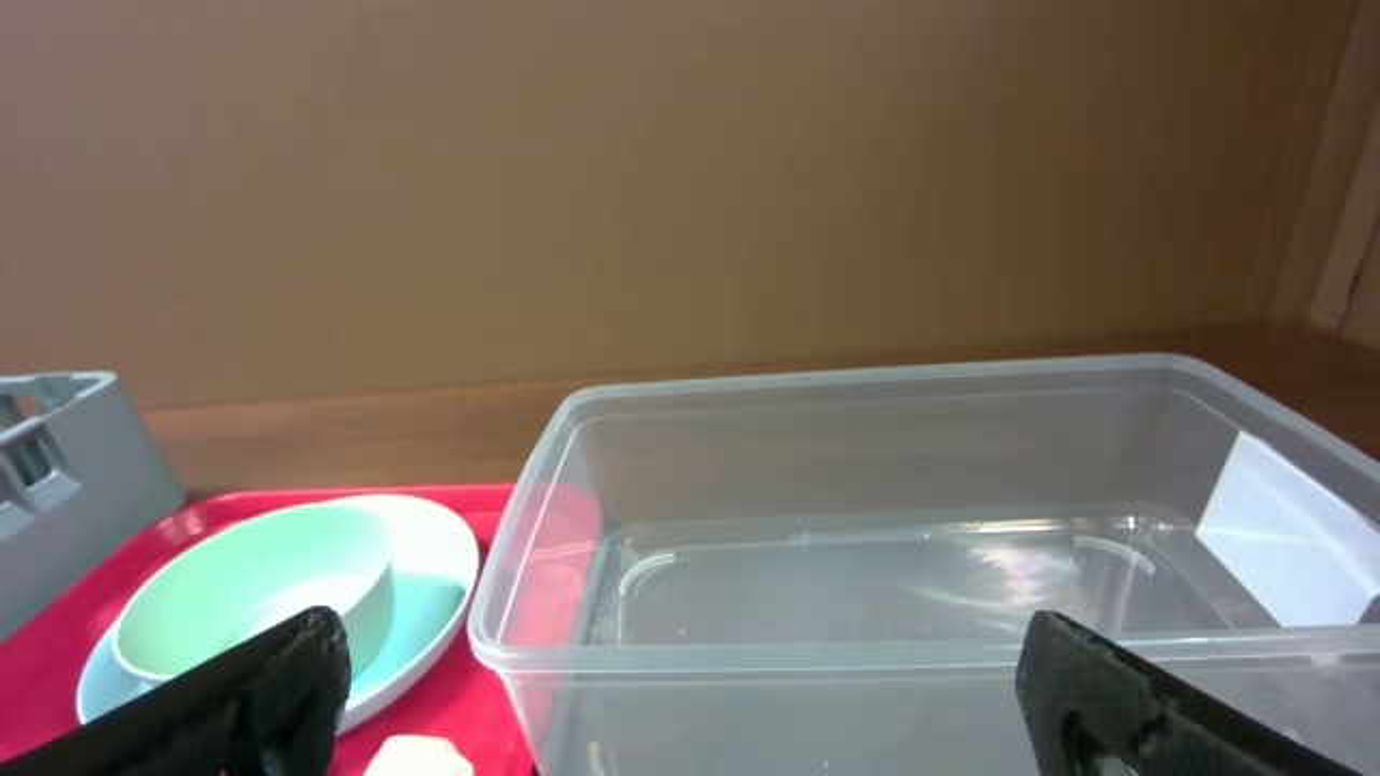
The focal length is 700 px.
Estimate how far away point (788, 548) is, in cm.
38.1
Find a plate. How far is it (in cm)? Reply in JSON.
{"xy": [428, 531], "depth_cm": 40.0}
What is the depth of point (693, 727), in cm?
21.8
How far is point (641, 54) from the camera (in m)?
0.515
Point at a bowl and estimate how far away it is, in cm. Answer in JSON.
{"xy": [305, 557], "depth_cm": 37.7}
